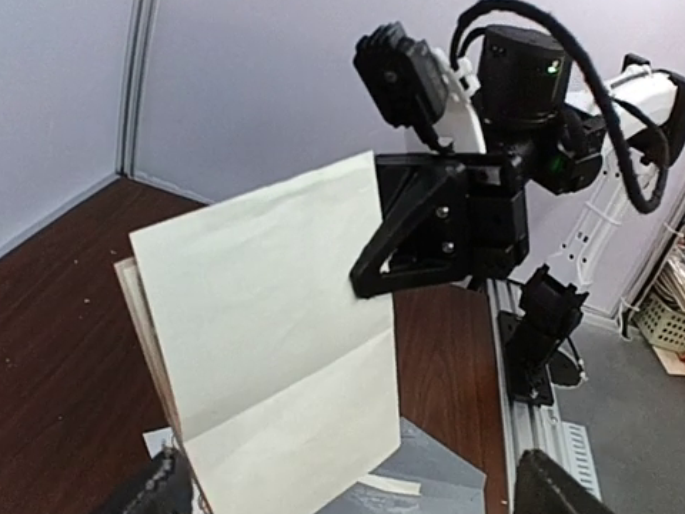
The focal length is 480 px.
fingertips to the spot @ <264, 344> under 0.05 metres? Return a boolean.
False

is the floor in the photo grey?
yes, the floor on the right side is grey.

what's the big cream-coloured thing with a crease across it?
a folded sheet of paper

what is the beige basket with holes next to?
the light-coloured wall

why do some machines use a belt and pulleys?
they carry turning motion from one shaft to another, and can change its speed too.

